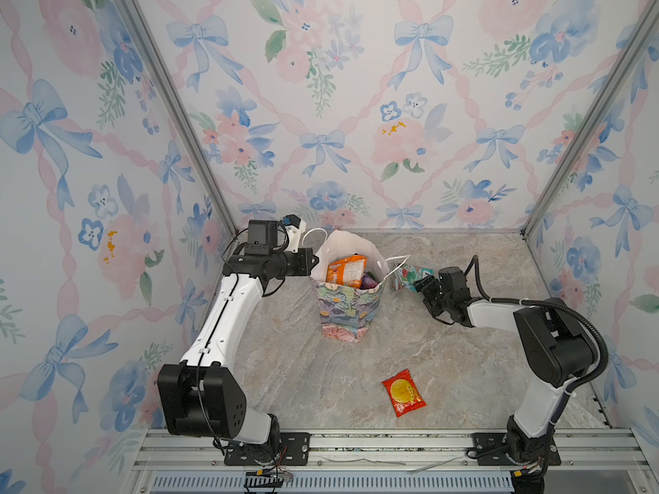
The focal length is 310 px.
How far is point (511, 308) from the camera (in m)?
0.60
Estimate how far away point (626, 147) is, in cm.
80.7
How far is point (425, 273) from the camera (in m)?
1.07
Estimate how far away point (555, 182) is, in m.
1.06
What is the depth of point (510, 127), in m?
0.95
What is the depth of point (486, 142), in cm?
98.7
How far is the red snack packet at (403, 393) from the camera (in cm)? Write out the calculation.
True span ~ 8.4 cm
Edge pixels: (389, 400), (417, 386)
Span in pixels = sqrt((417 - 389)**2 + (400 - 386)**2) = 31 px
Depth = focal length * true span / span in pixels = 310 * 8.4 / 31 = 84.0 cm
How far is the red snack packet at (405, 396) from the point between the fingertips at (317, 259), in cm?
43.6
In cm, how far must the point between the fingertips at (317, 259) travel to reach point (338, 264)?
9.3
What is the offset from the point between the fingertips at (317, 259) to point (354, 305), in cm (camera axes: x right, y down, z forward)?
9.8, 11.9, -3.1
